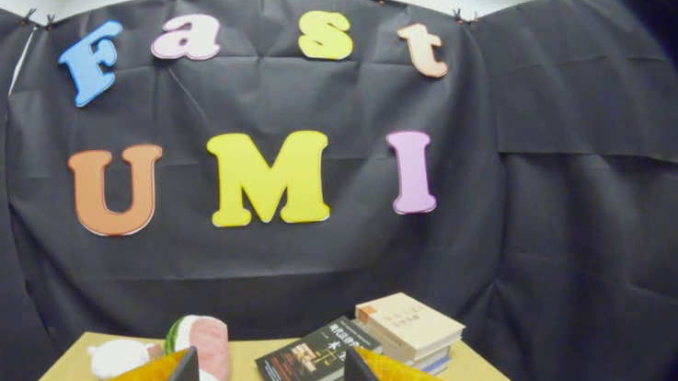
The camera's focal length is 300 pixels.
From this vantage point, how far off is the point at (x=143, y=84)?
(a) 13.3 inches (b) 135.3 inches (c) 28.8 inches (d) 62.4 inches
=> c
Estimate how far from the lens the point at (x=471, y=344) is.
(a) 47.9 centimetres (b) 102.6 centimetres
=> b
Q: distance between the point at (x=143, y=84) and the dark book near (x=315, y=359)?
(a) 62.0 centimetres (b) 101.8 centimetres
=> b
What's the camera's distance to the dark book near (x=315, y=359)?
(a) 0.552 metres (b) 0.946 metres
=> a
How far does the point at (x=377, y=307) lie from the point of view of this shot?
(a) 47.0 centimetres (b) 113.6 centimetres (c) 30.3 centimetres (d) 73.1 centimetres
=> d
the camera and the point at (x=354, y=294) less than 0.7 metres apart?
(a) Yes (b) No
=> b
